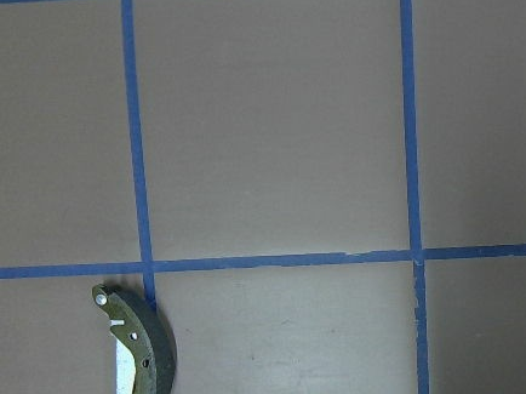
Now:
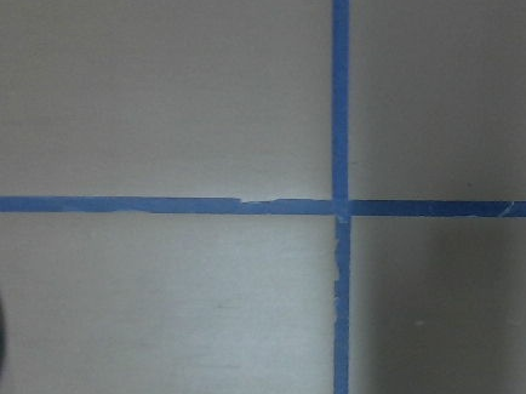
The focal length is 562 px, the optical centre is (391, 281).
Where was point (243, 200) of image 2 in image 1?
[347, 253]
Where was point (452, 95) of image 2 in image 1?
[491, 173]
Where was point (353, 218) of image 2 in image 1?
[425, 262]
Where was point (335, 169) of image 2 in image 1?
[412, 228]
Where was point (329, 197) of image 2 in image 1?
[408, 247]
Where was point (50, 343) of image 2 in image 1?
[210, 366]
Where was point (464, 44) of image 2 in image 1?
[497, 139]
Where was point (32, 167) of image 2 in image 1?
[201, 240]
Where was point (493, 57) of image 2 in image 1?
[517, 146]
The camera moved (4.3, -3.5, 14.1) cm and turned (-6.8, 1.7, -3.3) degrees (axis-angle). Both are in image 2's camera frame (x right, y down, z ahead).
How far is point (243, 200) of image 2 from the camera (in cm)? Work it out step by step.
In image 1: (347, 253)
Lens distortion: small
Corrected for the turn = (347, 253) rotated by (6.8, -1.7, 3.3) degrees = (333, 182)
Parallax in x = 333 - 243 = 90 px
Pixels from centre = 333 - 391 = -58 px
Depth = (focal length * move right - pixels from centre * move ahead) / parallax = (562 * 4.3 - (-58) * 14.1) / 90 = (2416.6 - (-817.8)) / 90 = 3234.4 / 90 = 35.9 cm
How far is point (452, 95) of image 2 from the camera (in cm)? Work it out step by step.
In image 1: (491, 173)
Lens distortion: small
Corrected for the turn = (491, 173) rotated by (6.8, -1.7, 3.3) degrees = (485, 108)
Parallax in x = 485 - 452 = 33 px
Pixels from centre = 485 - 391 = 94 px
Depth = (focal length * move right - pixels from centre * move ahead) / parallax = (562 * 4.3 - 94 * 14.1) / 33 = (2416.6 - 1325.4) / 33 = 1091.2 / 33 = 33.1 cm
